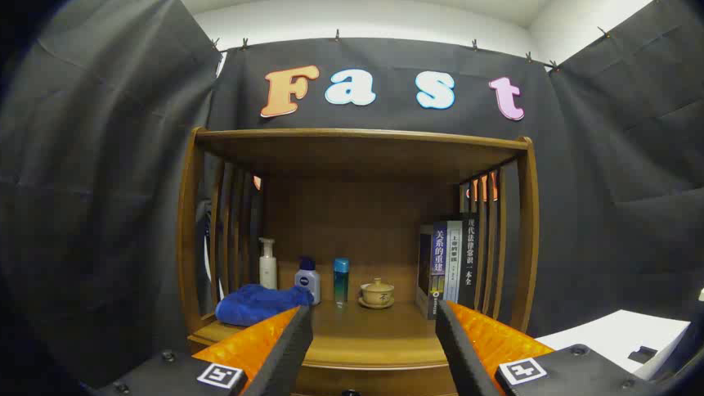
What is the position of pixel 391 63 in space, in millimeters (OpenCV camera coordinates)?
(191, -814, 1234)

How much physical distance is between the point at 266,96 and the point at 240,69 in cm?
34.2

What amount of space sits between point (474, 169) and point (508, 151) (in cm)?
13.9

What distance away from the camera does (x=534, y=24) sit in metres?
1.502

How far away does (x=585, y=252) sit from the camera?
36.75 inches

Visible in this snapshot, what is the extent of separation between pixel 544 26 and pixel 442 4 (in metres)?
0.959

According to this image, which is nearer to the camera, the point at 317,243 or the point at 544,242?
the point at 317,243

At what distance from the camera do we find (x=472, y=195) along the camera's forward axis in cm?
61.0

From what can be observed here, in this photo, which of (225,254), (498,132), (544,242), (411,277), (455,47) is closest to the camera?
(225,254)

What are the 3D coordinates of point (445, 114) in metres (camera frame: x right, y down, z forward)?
(0.430, -0.455, 1.147)

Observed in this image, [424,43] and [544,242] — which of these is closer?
[544,242]

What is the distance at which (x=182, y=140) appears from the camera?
1.076 meters

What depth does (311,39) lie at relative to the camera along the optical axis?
132.2 cm

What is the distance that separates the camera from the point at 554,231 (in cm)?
99.2

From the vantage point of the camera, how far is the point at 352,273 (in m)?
0.710

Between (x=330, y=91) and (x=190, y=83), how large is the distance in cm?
76.8

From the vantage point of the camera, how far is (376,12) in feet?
5.139
